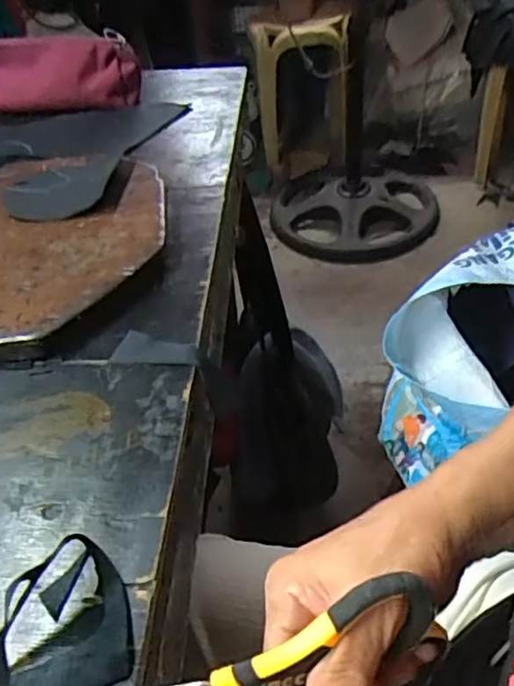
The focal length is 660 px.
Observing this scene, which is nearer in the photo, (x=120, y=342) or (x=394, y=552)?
(x=394, y=552)

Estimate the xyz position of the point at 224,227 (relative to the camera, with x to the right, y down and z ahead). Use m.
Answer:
(-0.029, -0.103, 0.602)

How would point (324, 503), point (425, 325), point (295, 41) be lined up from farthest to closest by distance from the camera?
point (295, 41) → point (324, 503) → point (425, 325)

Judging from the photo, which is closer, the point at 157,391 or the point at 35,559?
the point at 35,559

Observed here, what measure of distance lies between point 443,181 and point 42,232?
1655 mm

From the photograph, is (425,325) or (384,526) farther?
(425,325)

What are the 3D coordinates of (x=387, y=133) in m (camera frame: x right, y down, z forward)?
(0.404, -0.641, 2.078)

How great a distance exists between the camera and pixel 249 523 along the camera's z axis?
3.850ft

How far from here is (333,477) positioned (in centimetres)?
110.9

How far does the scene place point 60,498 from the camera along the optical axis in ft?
1.230

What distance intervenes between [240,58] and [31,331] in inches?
91.50

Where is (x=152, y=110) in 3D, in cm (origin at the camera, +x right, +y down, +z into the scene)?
(-12.3, -27.1, 79.6)

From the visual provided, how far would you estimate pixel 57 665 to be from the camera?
0.966 feet

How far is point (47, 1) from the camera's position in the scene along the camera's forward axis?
1925 mm

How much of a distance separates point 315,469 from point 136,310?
652 millimetres

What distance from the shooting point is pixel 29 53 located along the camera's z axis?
30.55 inches

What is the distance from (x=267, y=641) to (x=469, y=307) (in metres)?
0.451

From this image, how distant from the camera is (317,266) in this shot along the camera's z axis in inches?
69.45

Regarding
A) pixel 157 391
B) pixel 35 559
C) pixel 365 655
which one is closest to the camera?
pixel 365 655

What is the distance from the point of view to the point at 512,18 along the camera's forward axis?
1.602 metres

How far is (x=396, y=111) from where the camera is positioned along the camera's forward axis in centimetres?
201.6

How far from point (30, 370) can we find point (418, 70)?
1.774 m

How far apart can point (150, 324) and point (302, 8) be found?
2.026 metres
